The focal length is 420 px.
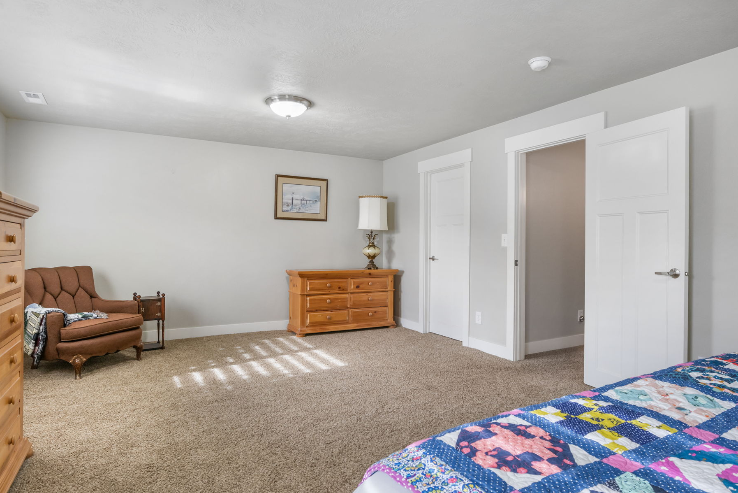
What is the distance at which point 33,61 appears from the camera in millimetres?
2708

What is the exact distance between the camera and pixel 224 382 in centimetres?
327

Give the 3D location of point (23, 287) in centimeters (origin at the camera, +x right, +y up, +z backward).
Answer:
(-164, -20, -201)

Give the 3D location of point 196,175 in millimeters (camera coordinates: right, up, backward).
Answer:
(-1950, 802, -4781)

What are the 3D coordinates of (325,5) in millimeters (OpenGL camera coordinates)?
(-213, 1177, -2065)

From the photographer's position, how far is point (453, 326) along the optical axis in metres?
4.72

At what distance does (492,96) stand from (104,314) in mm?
3840

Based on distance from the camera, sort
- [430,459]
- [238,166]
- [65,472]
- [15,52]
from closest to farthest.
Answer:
[430,459] → [65,472] → [15,52] → [238,166]

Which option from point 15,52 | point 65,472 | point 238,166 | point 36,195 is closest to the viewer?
point 65,472

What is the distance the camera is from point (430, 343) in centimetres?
453

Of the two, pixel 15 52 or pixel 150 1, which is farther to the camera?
pixel 15 52

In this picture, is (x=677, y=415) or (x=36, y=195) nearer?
(x=677, y=415)

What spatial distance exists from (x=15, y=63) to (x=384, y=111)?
2.61 m

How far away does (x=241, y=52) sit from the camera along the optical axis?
257 cm

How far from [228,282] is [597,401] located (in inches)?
173

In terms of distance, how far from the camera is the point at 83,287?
13.2 ft

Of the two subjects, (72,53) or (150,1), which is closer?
(150,1)

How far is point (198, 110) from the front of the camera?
12.1 ft

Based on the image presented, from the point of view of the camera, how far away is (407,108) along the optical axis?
3616mm

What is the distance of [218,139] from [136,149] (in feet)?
2.77

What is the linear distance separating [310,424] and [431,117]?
2.76m

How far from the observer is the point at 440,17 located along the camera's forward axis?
2.15m

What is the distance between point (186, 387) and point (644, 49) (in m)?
3.76
